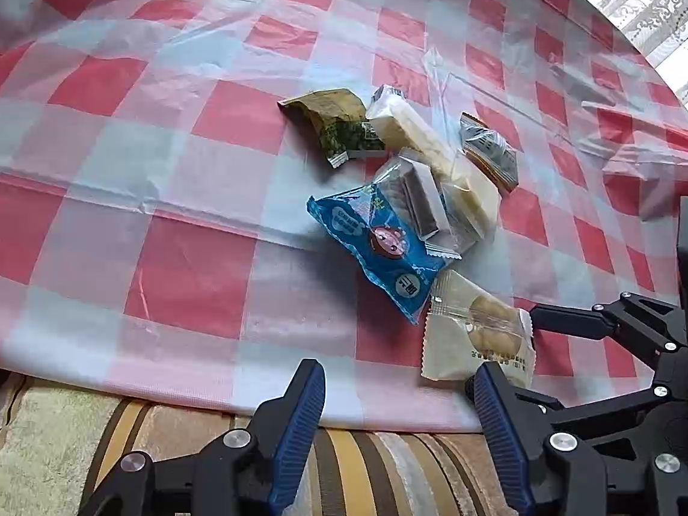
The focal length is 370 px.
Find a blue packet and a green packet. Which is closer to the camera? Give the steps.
Blue packet: at (359, 219), depth ≈ 18.4 cm
Green packet: at (335, 113), depth ≈ 20.8 cm
Compare the depths: 18.4 < 20.8
Closer: blue packet
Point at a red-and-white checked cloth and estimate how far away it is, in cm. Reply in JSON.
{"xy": [118, 178], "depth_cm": 14.9}
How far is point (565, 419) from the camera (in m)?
0.142
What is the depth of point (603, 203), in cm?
40.4
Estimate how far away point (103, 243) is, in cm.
13.4
